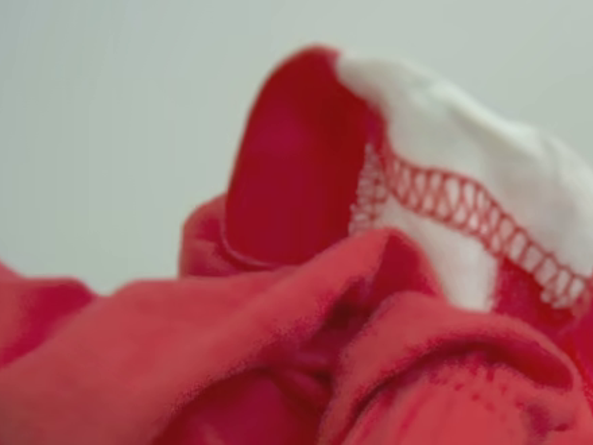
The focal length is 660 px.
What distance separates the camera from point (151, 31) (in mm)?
525

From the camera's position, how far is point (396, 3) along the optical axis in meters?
0.61

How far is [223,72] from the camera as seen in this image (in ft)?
1.83

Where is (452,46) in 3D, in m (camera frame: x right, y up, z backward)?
(0.152, 0.170, -0.655)

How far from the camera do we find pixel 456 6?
25.42 inches

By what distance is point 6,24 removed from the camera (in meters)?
0.48

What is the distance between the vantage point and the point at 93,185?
531 millimetres

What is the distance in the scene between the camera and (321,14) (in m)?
0.58

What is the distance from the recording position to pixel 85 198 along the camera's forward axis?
0.53 m

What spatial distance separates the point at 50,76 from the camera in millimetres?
501
